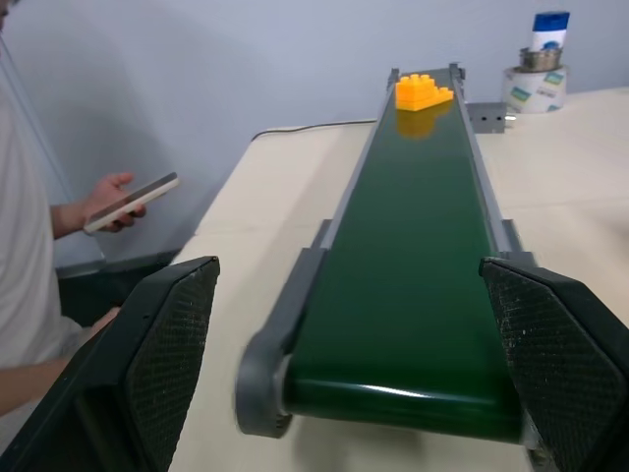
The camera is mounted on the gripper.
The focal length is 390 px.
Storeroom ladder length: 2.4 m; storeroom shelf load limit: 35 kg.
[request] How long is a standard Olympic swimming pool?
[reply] A standard Olympic swimming pool is 50 metres long.
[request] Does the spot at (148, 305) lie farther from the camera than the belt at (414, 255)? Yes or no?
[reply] no
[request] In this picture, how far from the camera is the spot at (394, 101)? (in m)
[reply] 0.441 m
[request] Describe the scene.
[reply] A green conveyor belt stands on a pale table, with a yellow-orange toy brick piece at its far end. On the left, a person in a white shirt holds a phone-like device, and on the right there is a roll of tape with a metal ring and a blue-and-white item stacked on it. Two dark gripper fingers show at the sides of the photo.
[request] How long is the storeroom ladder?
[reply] The storeroom ladder is 2.4 m long.
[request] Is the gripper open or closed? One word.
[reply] Open
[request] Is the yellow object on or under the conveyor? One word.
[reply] On
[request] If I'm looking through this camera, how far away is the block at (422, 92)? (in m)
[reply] 0.400 m
